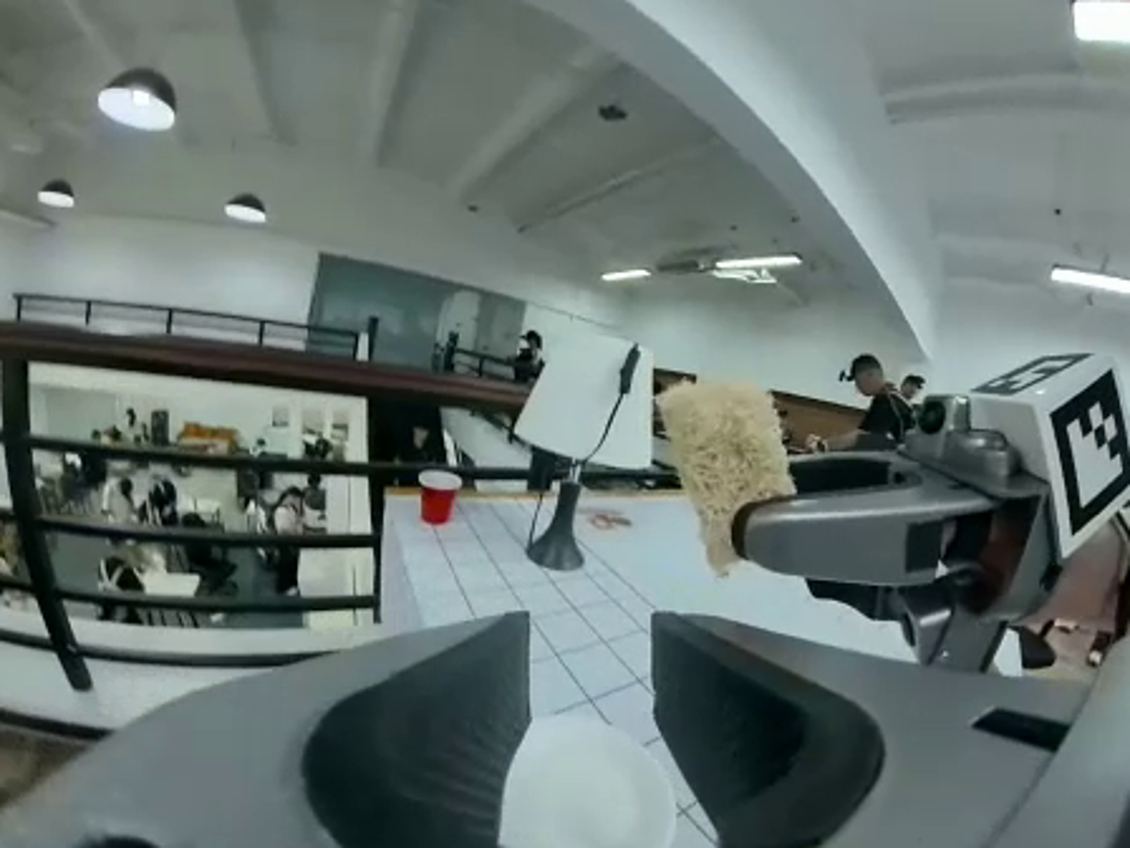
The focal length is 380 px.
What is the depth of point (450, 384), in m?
0.840
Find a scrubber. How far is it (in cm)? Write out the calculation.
Location: (727, 468)
Edges: (682, 483), (787, 456)
Span in the image = sqrt((787 - 682)^2 + (483 - 456)^2) = 108 px
Actual span: about 4.4 cm
Depth = focal length * actual span / span in the image = 380 * 4.4 / 108 = 15.5 cm
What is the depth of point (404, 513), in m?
0.637
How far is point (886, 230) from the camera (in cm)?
215.1
